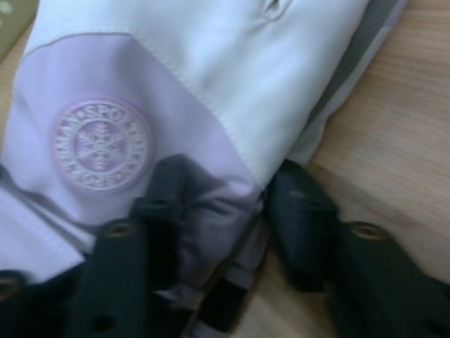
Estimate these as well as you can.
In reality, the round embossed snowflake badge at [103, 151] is 27 mm wide.
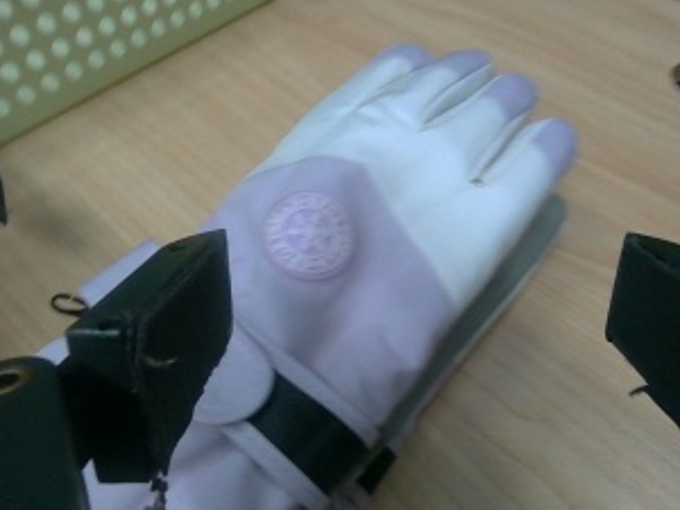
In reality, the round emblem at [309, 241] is 30 mm wide.
